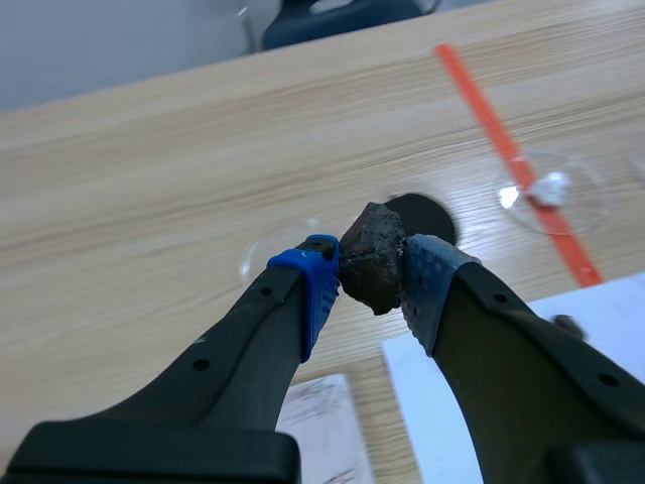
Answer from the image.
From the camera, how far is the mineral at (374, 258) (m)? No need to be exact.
approximately 0.12 m
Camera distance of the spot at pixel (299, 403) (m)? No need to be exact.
approximately 0.27 m
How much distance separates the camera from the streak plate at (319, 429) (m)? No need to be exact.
approximately 0.26 m
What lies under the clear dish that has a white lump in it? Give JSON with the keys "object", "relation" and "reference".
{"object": "orange-red strip", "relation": "under", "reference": "clear dish with a white lump"}
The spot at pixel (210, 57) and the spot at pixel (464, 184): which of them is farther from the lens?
the spot at pixel (210, 57)
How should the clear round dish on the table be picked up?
Gently, by its rim, keeping it level
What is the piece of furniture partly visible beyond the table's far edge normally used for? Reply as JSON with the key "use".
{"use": "sitting on"}
